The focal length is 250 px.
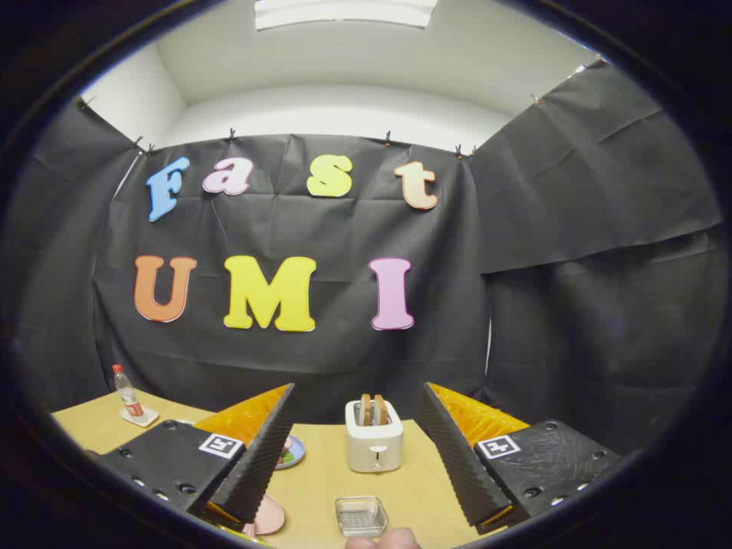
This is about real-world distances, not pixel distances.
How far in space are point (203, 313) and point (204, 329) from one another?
0.068 metres

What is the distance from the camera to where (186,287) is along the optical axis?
75.4 cm

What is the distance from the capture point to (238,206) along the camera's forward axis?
0.868 m

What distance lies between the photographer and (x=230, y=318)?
2.538 ft

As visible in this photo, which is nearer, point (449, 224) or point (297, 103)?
point (449, 224)

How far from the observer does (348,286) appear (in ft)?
2.906

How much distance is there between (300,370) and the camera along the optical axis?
2.540 feet

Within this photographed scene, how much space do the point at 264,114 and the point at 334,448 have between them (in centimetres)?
178.1

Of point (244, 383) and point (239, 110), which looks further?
point (239, 110)

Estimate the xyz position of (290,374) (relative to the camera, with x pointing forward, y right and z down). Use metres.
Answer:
(0.765, -0.262, 0.398)

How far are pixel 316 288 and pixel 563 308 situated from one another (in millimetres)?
813

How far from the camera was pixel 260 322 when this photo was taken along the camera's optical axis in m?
0.793

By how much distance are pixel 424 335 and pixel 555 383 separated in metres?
0.534

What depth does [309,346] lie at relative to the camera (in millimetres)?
806

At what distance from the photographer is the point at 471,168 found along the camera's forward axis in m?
0.996

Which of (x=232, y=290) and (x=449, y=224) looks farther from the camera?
(x=449, y=224)

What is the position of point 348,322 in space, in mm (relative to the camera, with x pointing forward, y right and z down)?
(849, -60, 192)
